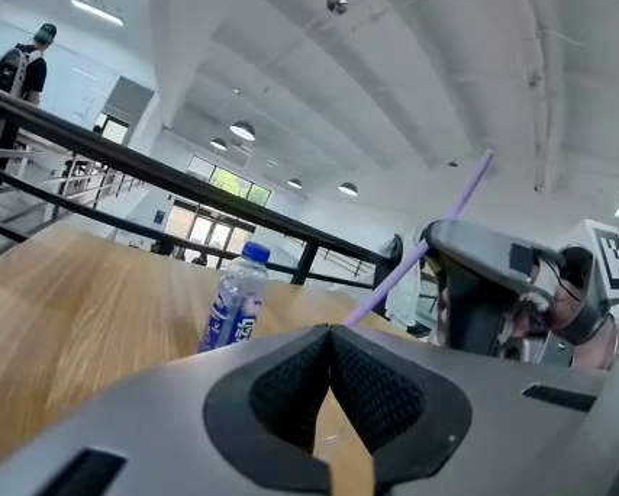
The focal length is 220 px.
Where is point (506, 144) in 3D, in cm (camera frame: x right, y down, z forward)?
(366.2, -185.9, 287.2)

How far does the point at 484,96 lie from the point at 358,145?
3366 millimetres

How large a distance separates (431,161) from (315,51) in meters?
3.730

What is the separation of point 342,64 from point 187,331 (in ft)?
13.334

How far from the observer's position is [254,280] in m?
0.308

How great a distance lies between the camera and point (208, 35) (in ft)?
8.653

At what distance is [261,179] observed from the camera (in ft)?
23.425

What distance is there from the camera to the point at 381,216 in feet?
19.443

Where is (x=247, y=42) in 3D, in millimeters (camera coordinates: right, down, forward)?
(-1215, -3639, 2914)

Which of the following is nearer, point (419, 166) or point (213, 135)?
point (419, 166)

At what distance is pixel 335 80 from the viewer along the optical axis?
10.913 feet

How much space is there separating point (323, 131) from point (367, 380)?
19.345 feet

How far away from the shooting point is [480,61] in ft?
5.762

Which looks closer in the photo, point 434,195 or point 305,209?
point 434,195

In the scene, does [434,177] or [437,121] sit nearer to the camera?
[437,121]

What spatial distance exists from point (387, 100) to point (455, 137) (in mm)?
1577

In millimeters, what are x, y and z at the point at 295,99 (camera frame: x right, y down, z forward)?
(-370, -3253, 4178)

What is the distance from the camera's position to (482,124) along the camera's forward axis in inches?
110.43

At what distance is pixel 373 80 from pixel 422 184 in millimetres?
3093

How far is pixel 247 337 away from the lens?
1.068 ft

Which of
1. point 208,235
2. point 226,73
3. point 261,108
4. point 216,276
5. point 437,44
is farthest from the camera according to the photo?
point 208,235

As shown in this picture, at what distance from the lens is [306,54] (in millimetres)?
2911

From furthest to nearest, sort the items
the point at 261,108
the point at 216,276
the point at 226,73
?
1. the point at 261,108
2. the point at 226,73
3. the point at 216,276
